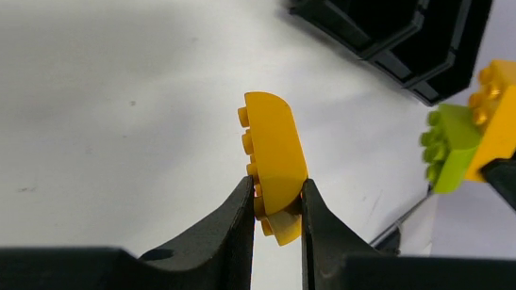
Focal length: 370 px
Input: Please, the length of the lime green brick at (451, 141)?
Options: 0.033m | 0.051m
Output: 0.051m
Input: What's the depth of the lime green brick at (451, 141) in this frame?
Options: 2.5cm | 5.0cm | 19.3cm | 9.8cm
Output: 19.3cm
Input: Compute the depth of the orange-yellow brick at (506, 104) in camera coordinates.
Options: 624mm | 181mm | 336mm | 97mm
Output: 181mm
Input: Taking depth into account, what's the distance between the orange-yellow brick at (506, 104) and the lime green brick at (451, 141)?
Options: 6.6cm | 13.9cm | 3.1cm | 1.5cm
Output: 3.1cm
